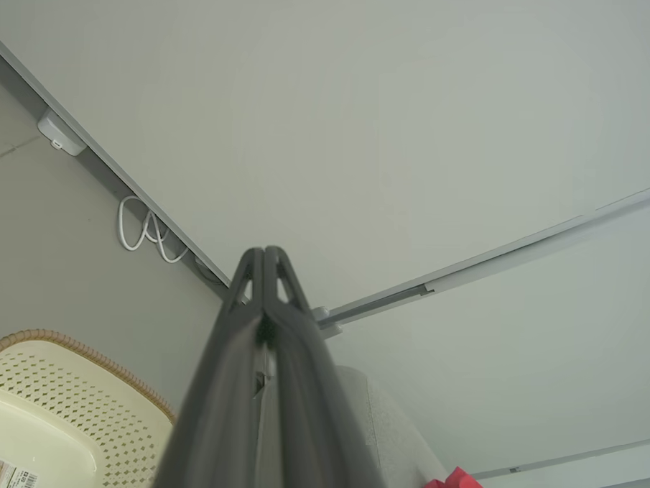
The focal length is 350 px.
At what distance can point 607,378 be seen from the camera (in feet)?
3.685

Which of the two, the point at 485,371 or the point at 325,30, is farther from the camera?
the point at 485,371

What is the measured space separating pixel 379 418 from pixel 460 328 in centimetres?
45.0

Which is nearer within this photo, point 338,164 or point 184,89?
point 184,89

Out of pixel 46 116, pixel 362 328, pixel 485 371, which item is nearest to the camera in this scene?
pixel 46 116

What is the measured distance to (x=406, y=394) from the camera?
1.191 metres

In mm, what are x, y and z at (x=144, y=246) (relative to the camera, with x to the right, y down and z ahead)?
(-409, 7, 747)

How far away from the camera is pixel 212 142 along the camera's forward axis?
649 mm

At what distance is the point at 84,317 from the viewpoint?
0.548 meters

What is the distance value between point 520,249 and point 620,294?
0.299 meters

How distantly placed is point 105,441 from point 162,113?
54.7 cm

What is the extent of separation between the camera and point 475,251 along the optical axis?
0.859 metres

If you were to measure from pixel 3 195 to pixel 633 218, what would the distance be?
1202 mm

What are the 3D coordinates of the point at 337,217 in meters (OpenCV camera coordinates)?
(0.027, -0.058, 0.775)

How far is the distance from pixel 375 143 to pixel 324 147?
0.096 metres

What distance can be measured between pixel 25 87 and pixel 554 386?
1.581m

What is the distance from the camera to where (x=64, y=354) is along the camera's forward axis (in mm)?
366

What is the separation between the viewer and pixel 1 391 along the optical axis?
37.3cm

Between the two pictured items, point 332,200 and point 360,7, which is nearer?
point 360,7

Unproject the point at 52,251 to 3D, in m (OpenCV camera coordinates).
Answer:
(-0.467, 0.014, 0.539)

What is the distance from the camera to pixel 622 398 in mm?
1181

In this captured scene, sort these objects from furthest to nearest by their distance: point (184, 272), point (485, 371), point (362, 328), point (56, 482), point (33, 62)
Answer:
point (485, 371) → point (362, 328) → point (184, 272) → point (33, 62) → point (56, 482)

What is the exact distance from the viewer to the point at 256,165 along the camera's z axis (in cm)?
68.6
